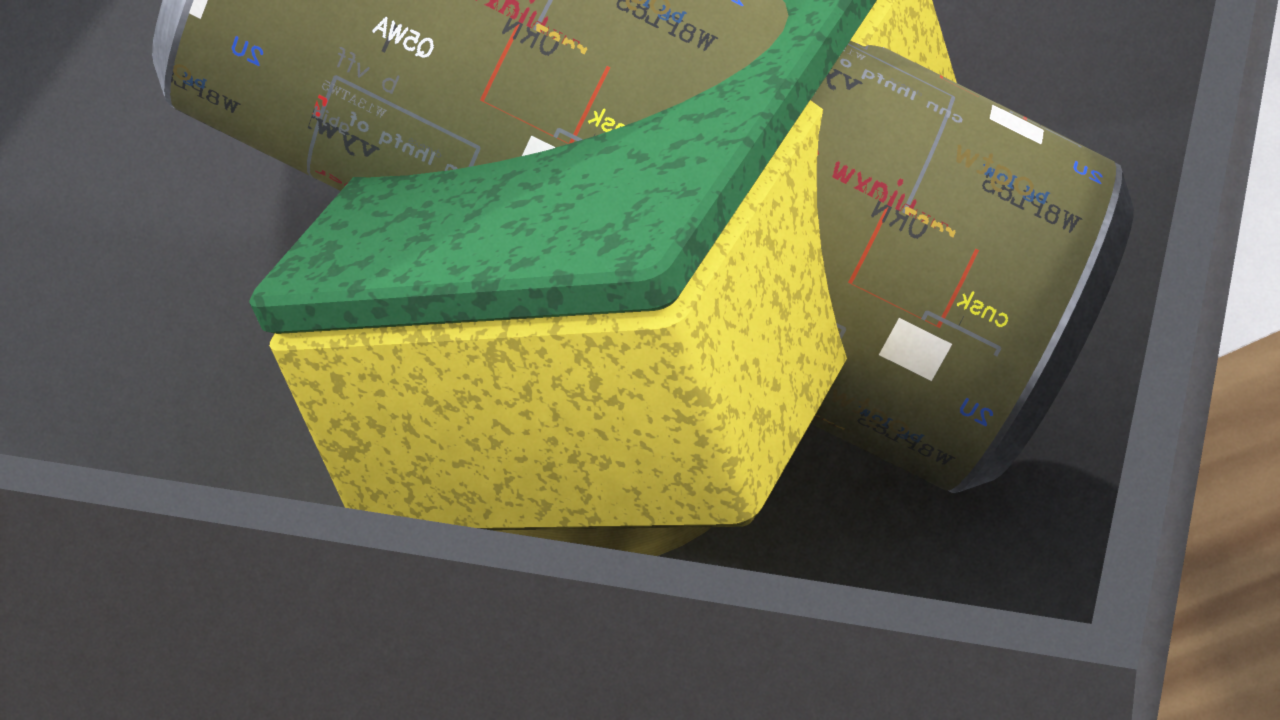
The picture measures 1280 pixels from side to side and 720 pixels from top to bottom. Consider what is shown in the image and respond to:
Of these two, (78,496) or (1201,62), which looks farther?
(1201,62)

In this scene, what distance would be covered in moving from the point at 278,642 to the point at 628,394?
2.12 inches

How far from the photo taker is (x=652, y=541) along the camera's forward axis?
15.60 inches

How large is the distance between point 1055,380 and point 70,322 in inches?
6.82

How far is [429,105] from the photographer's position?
14.25 inches

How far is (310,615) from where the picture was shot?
311mm

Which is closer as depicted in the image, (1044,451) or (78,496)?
(78,496)

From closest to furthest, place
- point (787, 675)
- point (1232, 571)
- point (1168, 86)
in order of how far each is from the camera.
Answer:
point (787, 675) → point (1232, 571) → point (1168, 86)

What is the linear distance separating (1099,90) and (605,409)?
17.6 cm

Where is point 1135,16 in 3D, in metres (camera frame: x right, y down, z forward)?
(0.092, -0.064, 0.499)

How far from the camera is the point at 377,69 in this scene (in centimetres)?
36.1

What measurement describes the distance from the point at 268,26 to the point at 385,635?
0.312 feet

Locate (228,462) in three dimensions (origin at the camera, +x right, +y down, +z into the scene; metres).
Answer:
(-0.064, 0.016, 0.419)

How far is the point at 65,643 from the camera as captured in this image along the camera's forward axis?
32.7 centimetres

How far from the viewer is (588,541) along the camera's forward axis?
394mm

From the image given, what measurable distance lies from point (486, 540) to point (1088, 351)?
157mm

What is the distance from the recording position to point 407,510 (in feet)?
1.19

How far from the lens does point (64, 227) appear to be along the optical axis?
1.534 ft

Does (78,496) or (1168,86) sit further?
(1168,86)

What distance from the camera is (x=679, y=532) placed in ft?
1.30

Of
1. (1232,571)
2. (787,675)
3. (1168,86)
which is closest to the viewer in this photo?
(787,675)

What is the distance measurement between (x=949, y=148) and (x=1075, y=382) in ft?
0.23

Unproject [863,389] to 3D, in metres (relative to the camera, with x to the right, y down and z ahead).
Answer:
(0.031, 0.004, 0.369)
